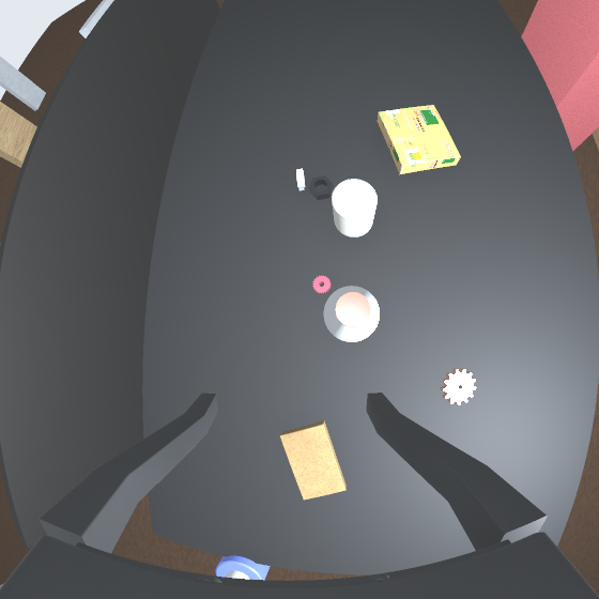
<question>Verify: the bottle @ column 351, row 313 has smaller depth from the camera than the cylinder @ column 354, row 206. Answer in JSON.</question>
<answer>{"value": true}</answer>
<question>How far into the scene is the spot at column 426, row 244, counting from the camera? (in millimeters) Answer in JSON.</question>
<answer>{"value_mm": 431}</answer>
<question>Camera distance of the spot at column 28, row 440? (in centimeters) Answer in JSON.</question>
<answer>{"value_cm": 34.8}</answer>
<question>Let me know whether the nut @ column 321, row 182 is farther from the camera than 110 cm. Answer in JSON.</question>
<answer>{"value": false}</answer>
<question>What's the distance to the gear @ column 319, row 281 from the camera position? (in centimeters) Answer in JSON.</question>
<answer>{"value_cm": 43.7}</answer>
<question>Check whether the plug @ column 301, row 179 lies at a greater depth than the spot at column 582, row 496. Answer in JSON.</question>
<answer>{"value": false}</answer>
